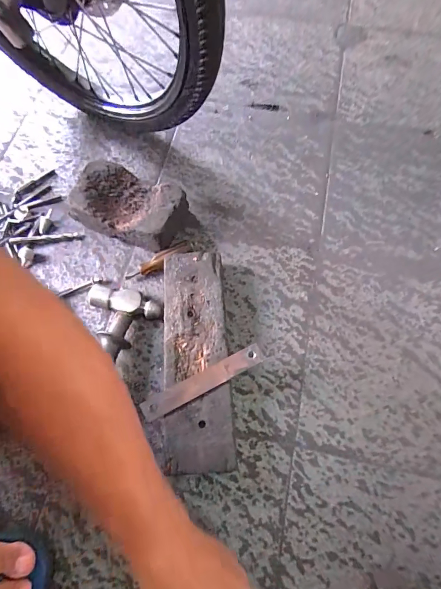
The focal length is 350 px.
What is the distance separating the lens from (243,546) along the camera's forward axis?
1.390ft

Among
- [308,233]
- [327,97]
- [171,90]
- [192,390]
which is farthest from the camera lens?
[327,97]

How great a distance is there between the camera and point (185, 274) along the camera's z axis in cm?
50.9

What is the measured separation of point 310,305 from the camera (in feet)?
1.776

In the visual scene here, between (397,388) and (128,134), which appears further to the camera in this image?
(128,134)

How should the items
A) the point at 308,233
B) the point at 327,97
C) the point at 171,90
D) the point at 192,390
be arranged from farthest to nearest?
the point at 327,97
the point at 308,233
the point at 171,90
the point at 192,390

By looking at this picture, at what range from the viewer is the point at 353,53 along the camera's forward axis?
753 mm

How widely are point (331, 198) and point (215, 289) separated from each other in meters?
0.279

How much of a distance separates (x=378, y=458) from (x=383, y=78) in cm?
72.5

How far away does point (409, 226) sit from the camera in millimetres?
595

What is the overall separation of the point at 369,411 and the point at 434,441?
8.8cm

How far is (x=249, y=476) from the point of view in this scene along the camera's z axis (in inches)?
17.83

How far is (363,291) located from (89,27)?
559mm

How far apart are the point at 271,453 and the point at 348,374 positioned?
6.07 inches

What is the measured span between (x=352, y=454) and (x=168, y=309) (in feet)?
1.029

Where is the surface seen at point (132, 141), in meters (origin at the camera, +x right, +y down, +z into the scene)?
(-0.166, -0.288, 0.651)

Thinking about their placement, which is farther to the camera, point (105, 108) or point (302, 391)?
point (105, 108)

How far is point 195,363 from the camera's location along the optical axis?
0.467 metres

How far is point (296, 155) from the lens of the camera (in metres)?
0.650

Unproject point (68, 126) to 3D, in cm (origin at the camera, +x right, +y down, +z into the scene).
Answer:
(-29.5, -32.4, 66.7)

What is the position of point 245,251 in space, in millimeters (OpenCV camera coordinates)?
(40, -70, 571)

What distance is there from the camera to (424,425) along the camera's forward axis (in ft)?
1.568
